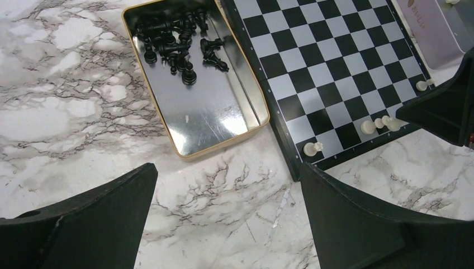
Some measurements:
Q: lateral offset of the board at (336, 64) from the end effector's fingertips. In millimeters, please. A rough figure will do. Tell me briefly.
Roughly 153 mm right.
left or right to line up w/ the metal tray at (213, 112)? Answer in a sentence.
The answer is left.
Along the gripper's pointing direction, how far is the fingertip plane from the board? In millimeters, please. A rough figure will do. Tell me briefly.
228 mm.
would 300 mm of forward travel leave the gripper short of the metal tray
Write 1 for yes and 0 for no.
0
